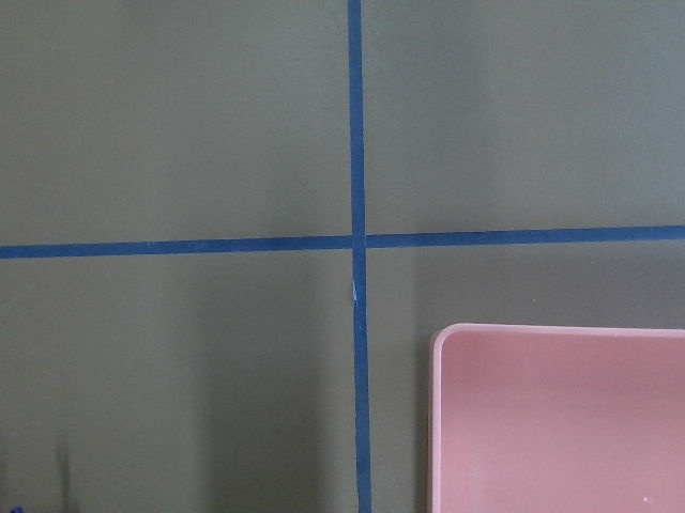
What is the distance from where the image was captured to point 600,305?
36.0 centimetres

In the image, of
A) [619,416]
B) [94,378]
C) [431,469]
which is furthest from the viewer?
[94,378]

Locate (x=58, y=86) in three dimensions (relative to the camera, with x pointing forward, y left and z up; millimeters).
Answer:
(396, 229, 136)

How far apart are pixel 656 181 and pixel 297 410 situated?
1.036 feet

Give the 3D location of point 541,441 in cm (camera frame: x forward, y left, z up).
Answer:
(35.0, -13.9, -13.2)

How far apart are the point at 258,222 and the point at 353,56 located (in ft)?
0.490

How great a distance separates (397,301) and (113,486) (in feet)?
0.832

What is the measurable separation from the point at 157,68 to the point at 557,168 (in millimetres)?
319

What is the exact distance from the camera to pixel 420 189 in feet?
1.228

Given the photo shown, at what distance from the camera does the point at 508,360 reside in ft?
1.165

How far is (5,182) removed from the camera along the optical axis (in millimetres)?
393

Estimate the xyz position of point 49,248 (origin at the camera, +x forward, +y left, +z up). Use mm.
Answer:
(387, 230, 5)

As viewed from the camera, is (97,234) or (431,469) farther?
(97,234)

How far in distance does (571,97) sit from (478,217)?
0.115 meters

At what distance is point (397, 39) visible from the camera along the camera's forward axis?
384 mm

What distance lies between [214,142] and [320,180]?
0.088 metres

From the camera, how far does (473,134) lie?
1.230 feet

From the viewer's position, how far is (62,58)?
0.398 metres

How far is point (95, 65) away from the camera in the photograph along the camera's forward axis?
0.396 meters

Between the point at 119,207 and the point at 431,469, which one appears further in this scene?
the point at 119,207

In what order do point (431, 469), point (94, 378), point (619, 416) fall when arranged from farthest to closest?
point (94, 378) → point (619, 416) → point (431, 469)

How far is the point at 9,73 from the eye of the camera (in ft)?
1.311

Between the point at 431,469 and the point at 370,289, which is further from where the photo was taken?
the point at 370,289
